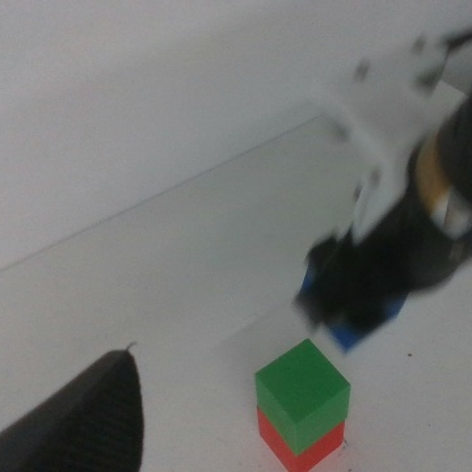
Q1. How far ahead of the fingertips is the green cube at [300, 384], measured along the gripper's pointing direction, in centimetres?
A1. 26.3

